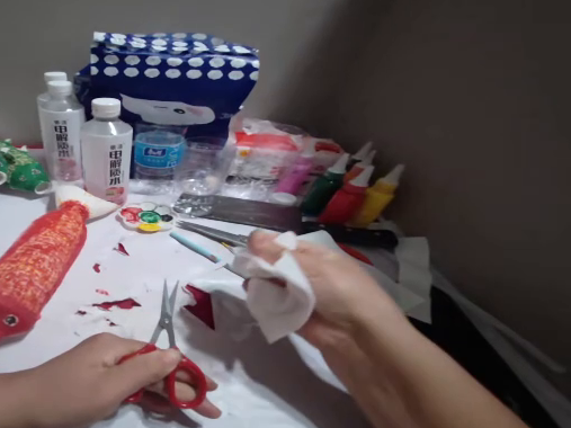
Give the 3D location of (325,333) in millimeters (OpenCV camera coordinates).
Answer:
(22, 102, 263)

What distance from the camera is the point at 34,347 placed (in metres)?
0.238

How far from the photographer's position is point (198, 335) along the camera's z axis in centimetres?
31.3

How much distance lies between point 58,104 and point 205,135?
219 millimetres

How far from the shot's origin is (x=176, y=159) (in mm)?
483

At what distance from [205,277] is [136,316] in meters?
0.097

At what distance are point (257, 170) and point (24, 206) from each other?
35.7 centimetres

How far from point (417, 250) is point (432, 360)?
0.273 metres

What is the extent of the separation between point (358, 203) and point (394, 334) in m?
0.300

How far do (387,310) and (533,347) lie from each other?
8.52 inches

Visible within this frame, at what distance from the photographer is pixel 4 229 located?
1.146 feet

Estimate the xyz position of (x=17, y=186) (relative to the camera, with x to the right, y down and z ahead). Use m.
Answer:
(-0.355, -0.054, 0.404)

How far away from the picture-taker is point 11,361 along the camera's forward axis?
8.67 inches

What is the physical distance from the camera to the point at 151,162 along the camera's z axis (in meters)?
0.469

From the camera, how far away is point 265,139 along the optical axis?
22.84 inches

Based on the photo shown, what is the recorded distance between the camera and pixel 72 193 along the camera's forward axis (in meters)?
0.380

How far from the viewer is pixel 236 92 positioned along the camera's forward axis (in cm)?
46.9

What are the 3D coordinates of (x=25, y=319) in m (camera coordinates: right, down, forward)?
(-0.188, 0.112, 0.222)
